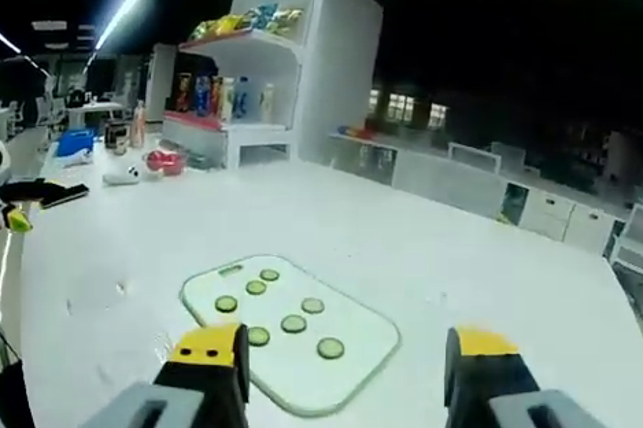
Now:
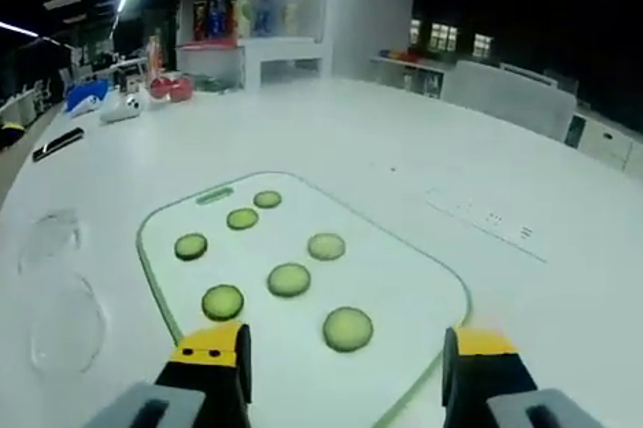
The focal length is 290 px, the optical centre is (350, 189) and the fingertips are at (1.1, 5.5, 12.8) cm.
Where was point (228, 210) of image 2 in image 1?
[245, 281]
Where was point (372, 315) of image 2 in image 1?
[344, 341]
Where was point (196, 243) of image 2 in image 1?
[230, 302]
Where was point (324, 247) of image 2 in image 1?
[311, 306]
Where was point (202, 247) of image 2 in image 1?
[234, 304]
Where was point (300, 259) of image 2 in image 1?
[298, 313]
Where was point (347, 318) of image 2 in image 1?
[330, 343]
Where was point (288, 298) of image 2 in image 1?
[295, 333]
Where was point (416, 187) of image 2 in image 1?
[368, 267]
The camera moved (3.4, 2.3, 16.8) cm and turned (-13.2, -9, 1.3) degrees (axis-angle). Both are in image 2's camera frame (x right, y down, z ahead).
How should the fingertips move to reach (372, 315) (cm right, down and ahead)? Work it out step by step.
Match in image 1: (344, 341)
Lens distortion: too large to triangulate
Estimated depth ≈ 18.7 cm
Right of the camera ≈ 1.5 cm
Down from the camera ≈ 8.7 cm
Offset = (right, down, depth) - fingertips = (1.5, 8.7, 18.7) - (1.1, 5.5, 12.8) = (0.4, 3.2, 5.9) cm
If I closed now, would that point be between the fingertips? no
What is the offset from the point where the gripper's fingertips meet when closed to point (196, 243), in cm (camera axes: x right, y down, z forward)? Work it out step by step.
Match in image 1: (230, 302)
Lens distortion: large, but it has little effect on this depth
Corrected for the turn = (230, 302) rotated by (13.2, 9, -1.3) degrees = (287, 229)
Disparity in x = 287 - 196 = 91 px
Pixels from centre = 287 - 350 = -63 px
Depth = (focal length × move right - pixels from centre × move ahead) / disparity = (290 × 3.4 - (-63) × 16.8) / 91 = (986 - (-1058.4)) / 91 = 2044.4 / 91 = 22.5 cm
Right of the camera ≈ -13.5 cm
Down from the camera ≈ 4.7 cm
Offset = (right, down, depth) - fingertips = (-13.5, 4.7, 22.5) - (1.1, 5.5, 12.8) = (-14.6, -0.8, 9.7) cm
If I closed now, would that point be between the fingertips? no
